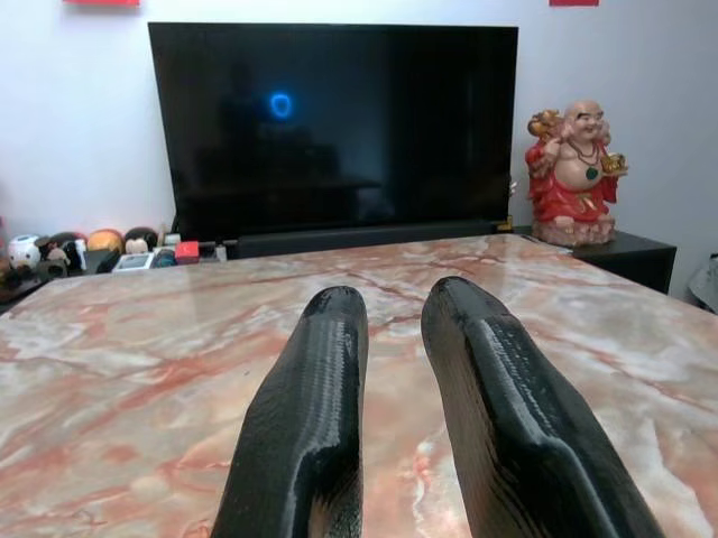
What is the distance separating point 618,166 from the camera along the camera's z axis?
4.650 feet

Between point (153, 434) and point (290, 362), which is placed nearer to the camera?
point (290, 362)

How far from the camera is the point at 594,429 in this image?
0.199ft

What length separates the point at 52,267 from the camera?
127.3cm

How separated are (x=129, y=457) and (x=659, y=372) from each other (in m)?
0.44

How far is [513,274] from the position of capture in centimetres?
68.9

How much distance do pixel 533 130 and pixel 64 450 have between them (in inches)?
58.89

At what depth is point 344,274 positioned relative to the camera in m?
0.73

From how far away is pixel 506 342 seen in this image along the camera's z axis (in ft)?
0.23

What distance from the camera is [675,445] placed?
0.31 m

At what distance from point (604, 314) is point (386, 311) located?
25.4 cm

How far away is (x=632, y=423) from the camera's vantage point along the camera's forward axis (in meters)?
0.34

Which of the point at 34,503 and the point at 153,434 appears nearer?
the point at 34,503

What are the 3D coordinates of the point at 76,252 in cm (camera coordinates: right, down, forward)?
(-84.5, -4.9, 133.5)

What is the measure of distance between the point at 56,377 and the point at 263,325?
21.1 cm

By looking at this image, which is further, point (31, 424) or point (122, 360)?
point (122, 360)

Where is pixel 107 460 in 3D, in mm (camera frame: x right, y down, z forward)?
(-184, 138, 326)
